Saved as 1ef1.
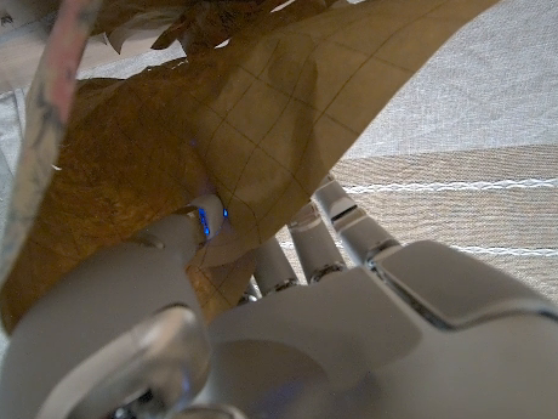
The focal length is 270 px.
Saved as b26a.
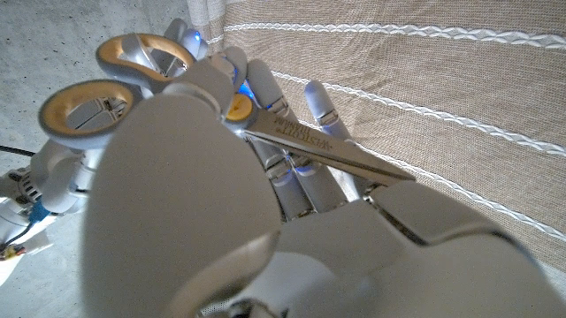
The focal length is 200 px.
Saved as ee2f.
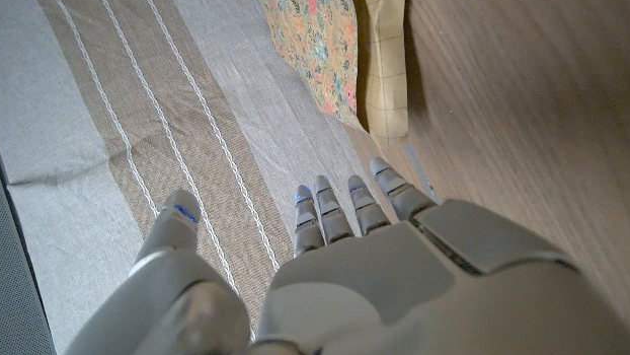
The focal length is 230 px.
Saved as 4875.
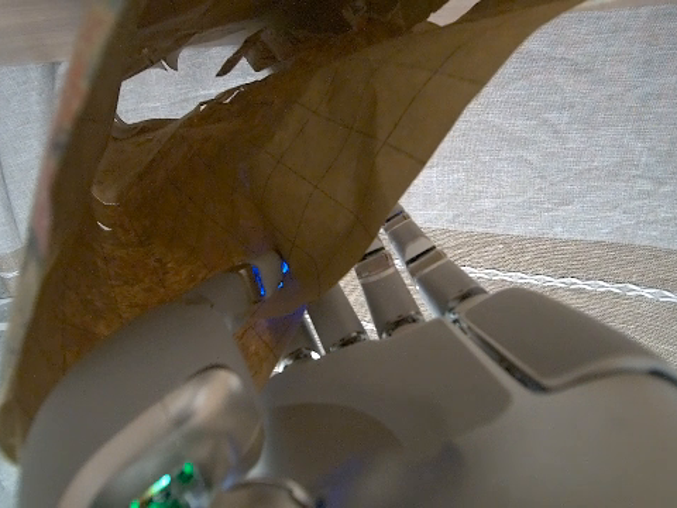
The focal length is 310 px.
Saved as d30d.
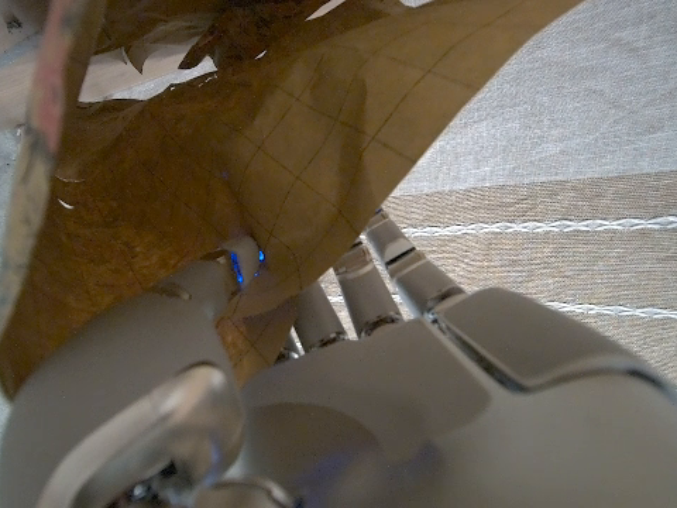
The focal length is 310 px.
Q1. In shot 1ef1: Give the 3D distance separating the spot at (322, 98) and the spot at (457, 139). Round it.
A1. 0.43m

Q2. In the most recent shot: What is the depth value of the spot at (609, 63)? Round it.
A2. 0.38m

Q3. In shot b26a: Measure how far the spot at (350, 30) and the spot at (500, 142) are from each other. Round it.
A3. 0.30m

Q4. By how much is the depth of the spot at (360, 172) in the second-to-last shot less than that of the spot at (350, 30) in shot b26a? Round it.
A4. 0.26m

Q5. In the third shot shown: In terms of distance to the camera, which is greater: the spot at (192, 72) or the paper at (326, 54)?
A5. the spot at (192, 72)

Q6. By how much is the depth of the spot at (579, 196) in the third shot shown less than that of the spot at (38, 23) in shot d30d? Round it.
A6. 0.11m

